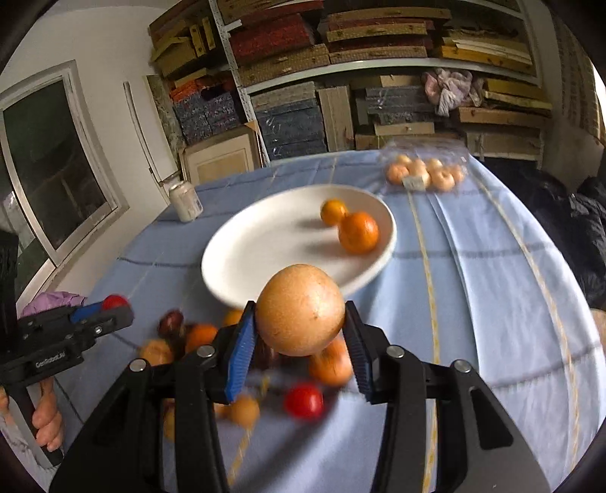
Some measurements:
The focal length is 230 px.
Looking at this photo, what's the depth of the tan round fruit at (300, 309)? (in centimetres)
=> 10.3 centimeters.
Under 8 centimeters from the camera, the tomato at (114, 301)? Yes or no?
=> No.
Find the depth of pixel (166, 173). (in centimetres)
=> 142.1 centimeters.
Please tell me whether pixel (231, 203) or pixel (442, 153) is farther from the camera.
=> Pixel (231, 203).
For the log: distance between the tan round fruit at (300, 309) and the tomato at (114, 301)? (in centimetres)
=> 17.3 centimeters.
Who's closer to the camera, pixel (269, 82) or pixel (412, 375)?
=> Pixel (412, 375).
